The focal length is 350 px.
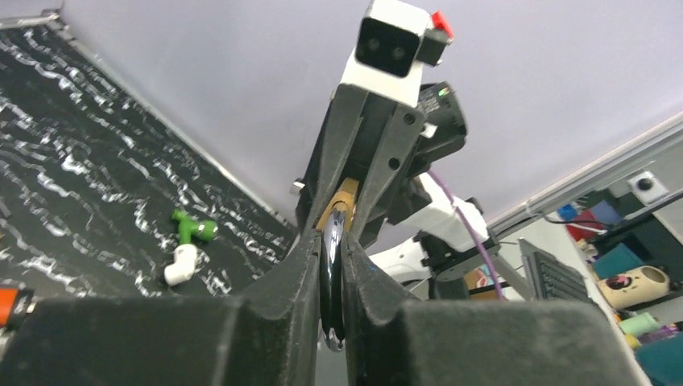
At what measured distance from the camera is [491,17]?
59.6 cm

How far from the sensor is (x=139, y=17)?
74.1cm

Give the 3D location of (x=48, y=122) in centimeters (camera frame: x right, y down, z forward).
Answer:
(-50.8, -13.1, 60.9)

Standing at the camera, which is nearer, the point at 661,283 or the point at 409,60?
the point at 409,60

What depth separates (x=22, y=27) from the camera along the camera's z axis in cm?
68.3

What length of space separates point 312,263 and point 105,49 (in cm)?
95.0

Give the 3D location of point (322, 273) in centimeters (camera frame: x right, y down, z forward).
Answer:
(-0.5, 2.8, 12.5)

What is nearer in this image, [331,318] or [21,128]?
[331,318]

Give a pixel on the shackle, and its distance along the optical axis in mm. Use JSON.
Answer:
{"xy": [331, 277], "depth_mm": 125}

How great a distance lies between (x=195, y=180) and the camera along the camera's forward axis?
0.765 metres

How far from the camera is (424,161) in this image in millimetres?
355

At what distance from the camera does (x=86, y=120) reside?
66.4cm

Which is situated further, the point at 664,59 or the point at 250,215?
the point at 250,215

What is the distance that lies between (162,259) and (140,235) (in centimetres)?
5.7

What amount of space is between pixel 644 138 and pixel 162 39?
98.5 centimetres

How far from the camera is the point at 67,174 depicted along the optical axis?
0.582m

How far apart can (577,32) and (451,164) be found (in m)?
0.316

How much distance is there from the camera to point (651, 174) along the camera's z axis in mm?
634
